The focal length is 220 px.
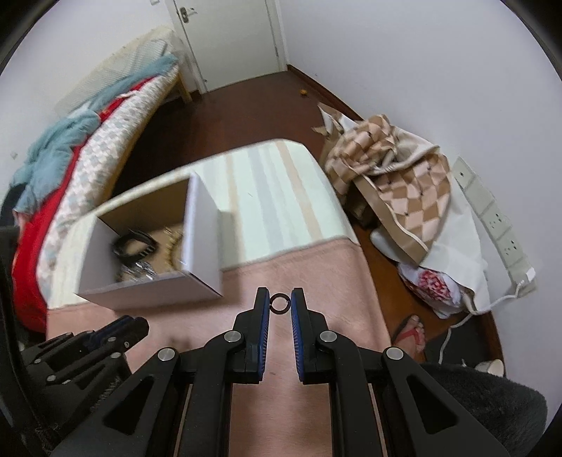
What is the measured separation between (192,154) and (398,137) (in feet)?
3.54

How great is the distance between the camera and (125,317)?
15.0cm

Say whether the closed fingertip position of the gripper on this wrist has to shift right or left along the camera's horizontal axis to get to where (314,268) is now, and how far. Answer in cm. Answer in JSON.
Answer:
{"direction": "right", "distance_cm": 3.4}

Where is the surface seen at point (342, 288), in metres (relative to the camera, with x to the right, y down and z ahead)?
(0.061, 0.049, 0.201)

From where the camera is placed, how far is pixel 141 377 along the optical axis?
48 mm

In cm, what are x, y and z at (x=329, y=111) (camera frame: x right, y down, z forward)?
(19.9, -49.6, 73.3)

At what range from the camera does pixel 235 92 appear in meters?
1.58

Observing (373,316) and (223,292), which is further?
(223,292)

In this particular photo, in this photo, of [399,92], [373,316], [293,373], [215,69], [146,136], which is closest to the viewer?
[293,373]

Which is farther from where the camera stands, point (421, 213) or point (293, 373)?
point (421, 213)

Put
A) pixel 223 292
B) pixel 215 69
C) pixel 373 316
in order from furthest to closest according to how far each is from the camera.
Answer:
1. pixel 215 69
2. pixel 223 292
3. pixel 373 316

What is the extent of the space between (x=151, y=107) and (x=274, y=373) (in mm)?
1298

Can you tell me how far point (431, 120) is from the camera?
0.51 m

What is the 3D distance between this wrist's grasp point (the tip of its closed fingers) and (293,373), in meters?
0.10

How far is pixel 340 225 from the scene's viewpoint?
236 millimetres

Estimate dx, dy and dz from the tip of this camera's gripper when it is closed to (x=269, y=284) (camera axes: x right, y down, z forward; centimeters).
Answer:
(-1.1, 1.1, 8.5)

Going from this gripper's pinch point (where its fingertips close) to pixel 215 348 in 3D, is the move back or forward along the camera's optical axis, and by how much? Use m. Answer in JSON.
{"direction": "back", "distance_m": 0.062}

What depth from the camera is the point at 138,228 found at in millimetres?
266

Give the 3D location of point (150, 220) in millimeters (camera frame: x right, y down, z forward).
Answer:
(-177, -24, 259)

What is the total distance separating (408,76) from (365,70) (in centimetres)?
30.6

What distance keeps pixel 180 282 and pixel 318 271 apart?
13.2cm

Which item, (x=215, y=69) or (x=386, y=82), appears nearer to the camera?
(x=386, y=82)

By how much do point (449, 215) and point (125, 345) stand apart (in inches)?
28.97

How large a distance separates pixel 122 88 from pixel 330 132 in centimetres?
164.2

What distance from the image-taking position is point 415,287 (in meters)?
0.50

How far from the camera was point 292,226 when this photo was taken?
244mm

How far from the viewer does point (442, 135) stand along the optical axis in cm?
48.5
